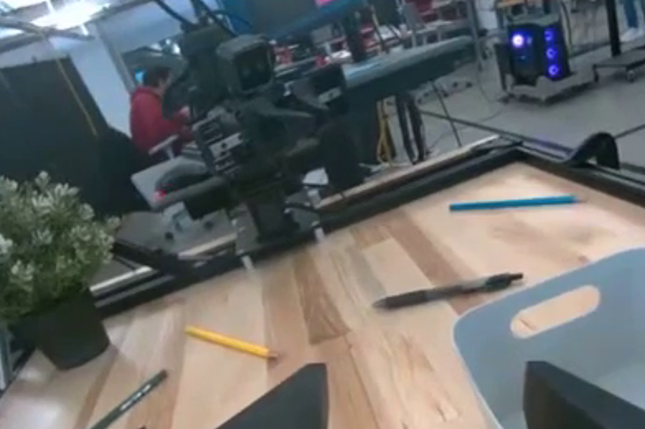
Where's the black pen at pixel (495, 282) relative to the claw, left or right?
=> right
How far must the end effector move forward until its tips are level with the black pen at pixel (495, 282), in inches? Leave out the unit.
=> 14.2
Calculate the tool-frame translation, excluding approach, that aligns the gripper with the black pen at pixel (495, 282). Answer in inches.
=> 3.9 right, 4.4 down
